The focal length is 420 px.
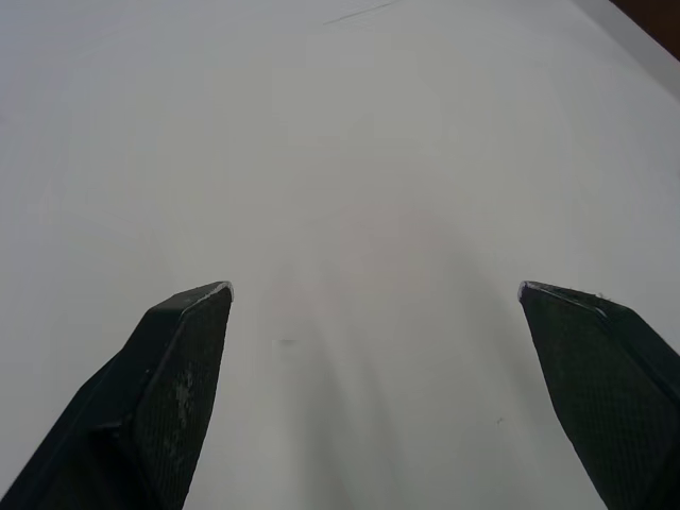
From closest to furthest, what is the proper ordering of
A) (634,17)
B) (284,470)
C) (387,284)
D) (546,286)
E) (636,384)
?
1. (636,384)
2. (546,286)
3. (284,470)
4. (387,284)
5. (634,17)

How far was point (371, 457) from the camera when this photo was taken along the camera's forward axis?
0.154 meters

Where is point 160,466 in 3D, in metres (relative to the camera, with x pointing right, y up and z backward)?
(-0.026, -0.031, -0.061)

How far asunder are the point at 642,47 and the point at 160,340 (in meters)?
0.305

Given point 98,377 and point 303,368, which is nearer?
point 98,377

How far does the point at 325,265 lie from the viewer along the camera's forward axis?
19.6cm

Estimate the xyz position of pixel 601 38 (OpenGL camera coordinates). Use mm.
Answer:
(159, 131, -254)

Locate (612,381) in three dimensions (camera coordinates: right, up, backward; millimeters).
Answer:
(44, -21, -67)

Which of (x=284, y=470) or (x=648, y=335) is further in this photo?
(x=284, y=470)

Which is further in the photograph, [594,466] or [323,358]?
[323,358]

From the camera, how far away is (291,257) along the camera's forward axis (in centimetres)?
19.9

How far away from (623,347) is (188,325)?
7.1 centimetres

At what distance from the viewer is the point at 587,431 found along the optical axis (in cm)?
7.5

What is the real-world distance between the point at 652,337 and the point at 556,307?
0.77 inches

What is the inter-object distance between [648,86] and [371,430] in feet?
0.778

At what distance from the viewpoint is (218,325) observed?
9.1 cm

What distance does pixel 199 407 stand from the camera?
76 mm

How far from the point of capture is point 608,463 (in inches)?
2.71

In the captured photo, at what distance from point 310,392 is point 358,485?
38 mm

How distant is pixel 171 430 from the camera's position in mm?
64

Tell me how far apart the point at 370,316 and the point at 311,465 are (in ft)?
0.207

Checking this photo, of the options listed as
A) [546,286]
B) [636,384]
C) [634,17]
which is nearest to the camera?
[636,384]

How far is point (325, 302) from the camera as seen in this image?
0.615ft
